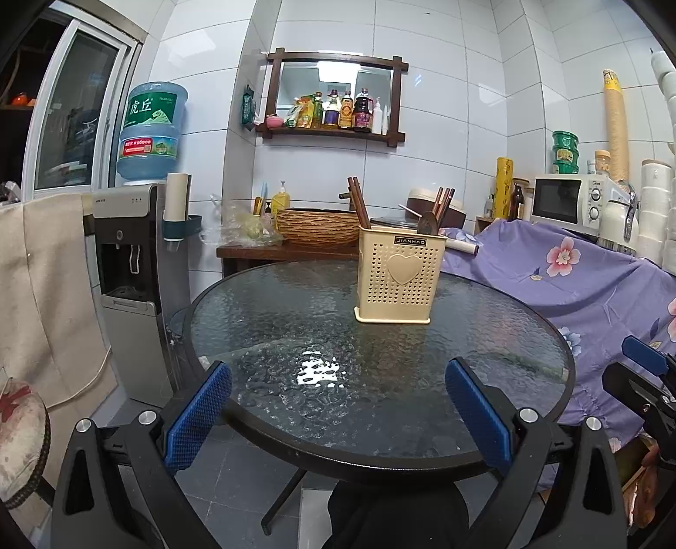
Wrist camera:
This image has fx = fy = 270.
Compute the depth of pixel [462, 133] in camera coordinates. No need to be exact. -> 127 centimetres.
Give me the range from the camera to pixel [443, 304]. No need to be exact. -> 55 centimetres.
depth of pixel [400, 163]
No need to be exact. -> 133 centimetres.
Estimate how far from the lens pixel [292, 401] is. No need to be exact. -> 25 centimetres.
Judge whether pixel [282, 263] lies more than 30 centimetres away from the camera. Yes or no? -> Yes.
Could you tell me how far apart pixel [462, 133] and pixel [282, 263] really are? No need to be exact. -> 128 centimetres.
